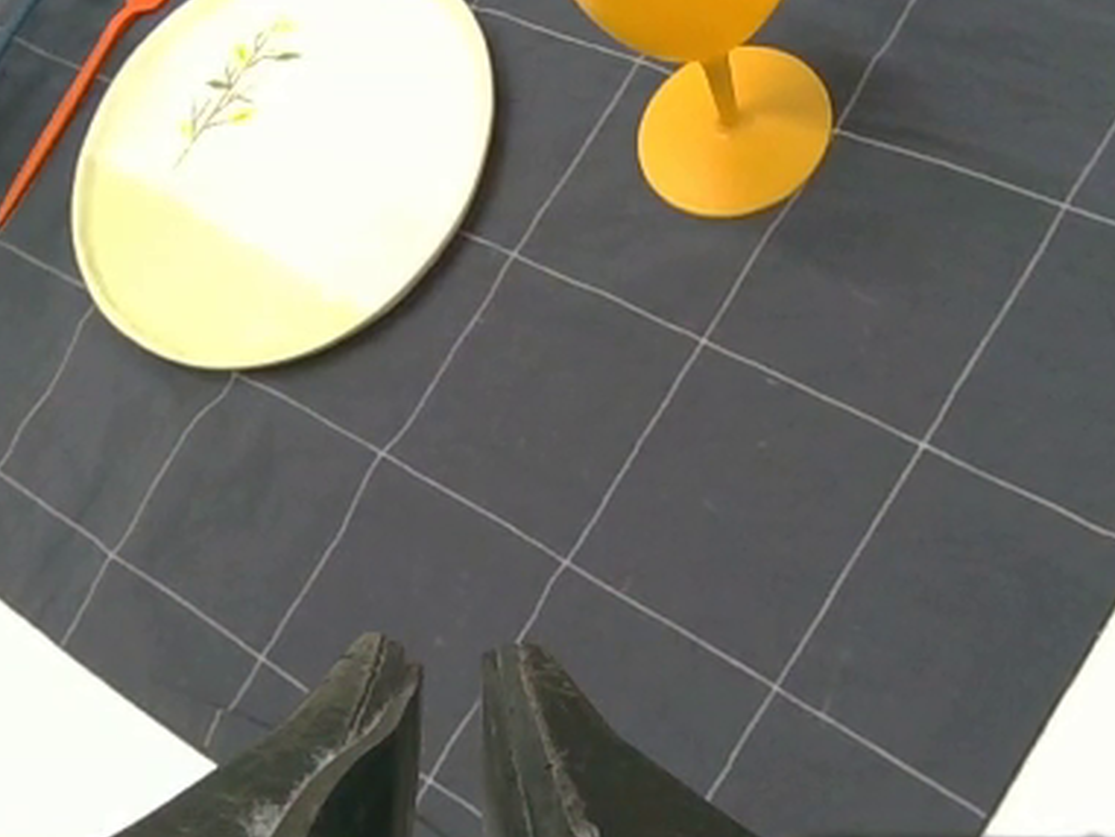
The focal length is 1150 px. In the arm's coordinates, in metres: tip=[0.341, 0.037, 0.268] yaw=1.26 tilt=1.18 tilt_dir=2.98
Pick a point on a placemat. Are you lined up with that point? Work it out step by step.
Placemat: pixel (820, 472)
Going straight down, the gripper lands at: (724, 777)
Gap right in the image ~ 0.038 m
Gap up in the image ~ 0.103 m
Image right, in the arm's axes = (cos(yaw), sin(yaw)) = (cos(1.26), sin(1.26)) = (0.306, 0.952)
Image up, in the arm's axes = (-sin(yaw), cos(yaw)) = (-0.952, 0.306)
Move = gap right * image right + gap up * image up = 0.038 * (0.306, 0.952) + 0.103 * (-0.952, 0.306) = (-0.086, 0.068) m
Goal = tip + move = (0.341, 0.037) + (-0.086, 0.068) = (0.255, 0.105) m
Distance to move = sqrt((-0.086)**2 + 0.068**2) = 0.110 m
Lined up (within 0.02 m)? 0.110 >= 0.02, so no
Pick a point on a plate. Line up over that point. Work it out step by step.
Plate: pixel (282, 156)
Going straight down, the gripper lands at: (724, 777)
Gap right in the image ~ -0.179 m
Gap up in the image ~ 0.273 m
Image right, in the arm's axes = (cos(yaw), sin(yaw)) = (cos(1.26), sin(1.26)) = (0.306, 0.952)
Image up, in the arm's axes = (-sin(yaw), cos(yaw)) = (-0.952, 0.306)
Move = gap right * image right + gap up * image up = -0.179 * (0.306, 0.952) + 0.273 * (-0.952, 0.306) = (-0.315, -0.087) m
Goal = tip + move = (0.341, 0.037) + (-0.315, -0.087) = (0.026, -0.050) m
Distance to move = sqrt((-0.315)**2 + (-0.087)**2) = 0.327 m
Lined up already (within 0.02 m)? 0.327 >= 0.02, so no
